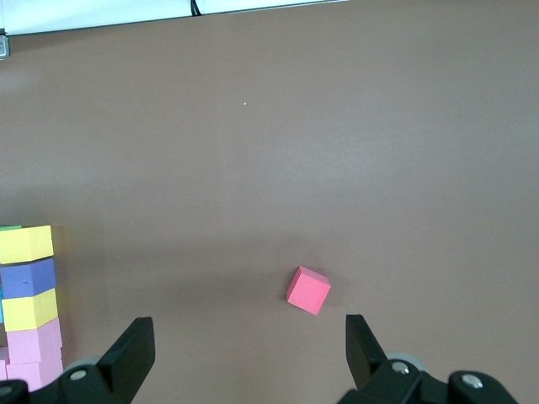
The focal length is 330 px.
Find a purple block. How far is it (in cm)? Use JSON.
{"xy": [30, 279], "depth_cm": 60.3}
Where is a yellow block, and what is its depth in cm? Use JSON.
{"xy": [25, 313], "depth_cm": 60.3}
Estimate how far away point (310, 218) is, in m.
0.638
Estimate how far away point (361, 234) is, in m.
0.635
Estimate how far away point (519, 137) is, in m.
0.613
